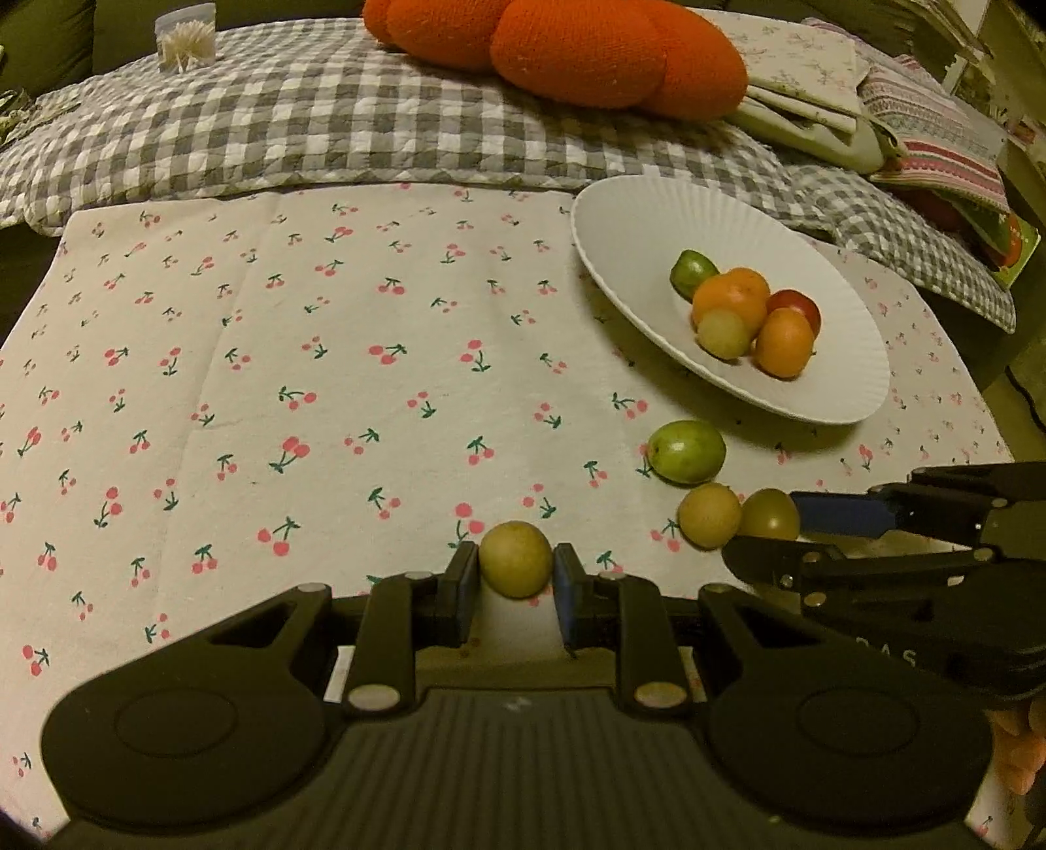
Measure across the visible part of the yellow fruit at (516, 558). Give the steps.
Actual size ≈ 2.6 cm
Opposite edges: (516, 520), (516, 599)
Apparent size = 599 − 520 = 79 px
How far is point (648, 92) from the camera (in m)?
0.297
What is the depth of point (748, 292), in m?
0.231
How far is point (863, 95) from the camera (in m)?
0.435
